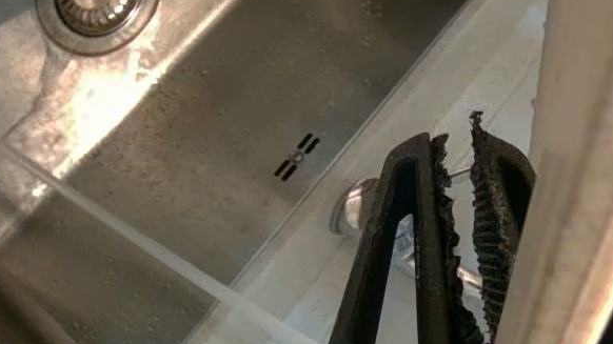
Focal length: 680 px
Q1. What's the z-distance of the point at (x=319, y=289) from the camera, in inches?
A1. 24.6in

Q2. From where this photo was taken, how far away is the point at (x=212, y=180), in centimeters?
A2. 61.1cm

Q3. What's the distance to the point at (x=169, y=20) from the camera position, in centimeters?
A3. 64.9cm

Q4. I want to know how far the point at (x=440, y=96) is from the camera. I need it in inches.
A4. 25.9in

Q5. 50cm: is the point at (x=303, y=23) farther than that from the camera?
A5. yep

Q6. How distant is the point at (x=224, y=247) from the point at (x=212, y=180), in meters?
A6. 0.065m

